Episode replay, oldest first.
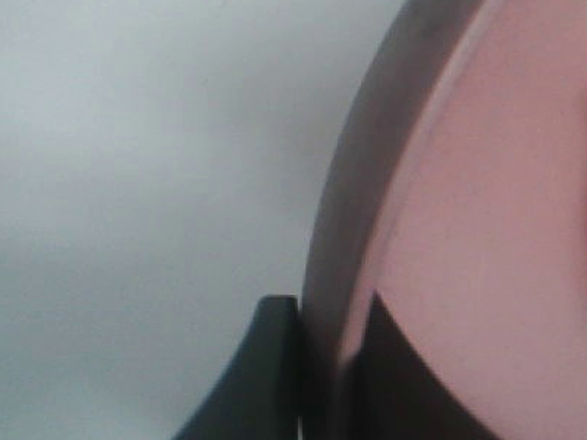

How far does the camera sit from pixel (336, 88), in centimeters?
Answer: ~24 cm.
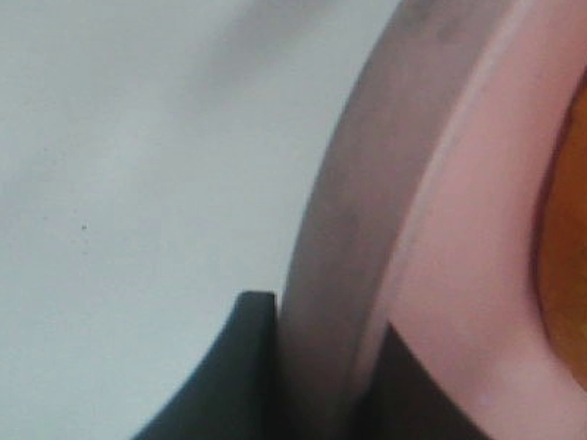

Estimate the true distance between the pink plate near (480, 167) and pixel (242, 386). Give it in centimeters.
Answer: ~6 cm.
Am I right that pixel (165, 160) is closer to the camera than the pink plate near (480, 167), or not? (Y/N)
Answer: N.
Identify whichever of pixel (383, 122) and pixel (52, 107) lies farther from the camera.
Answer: Pixel (52, 107).
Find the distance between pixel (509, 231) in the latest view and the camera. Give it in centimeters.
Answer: ~14 cm.
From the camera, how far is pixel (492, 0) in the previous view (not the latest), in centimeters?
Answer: ~8 cm.
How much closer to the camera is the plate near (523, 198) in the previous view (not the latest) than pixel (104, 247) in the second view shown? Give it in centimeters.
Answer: 11 cm.
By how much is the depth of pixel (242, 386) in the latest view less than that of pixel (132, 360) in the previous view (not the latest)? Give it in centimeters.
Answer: 16 cm.
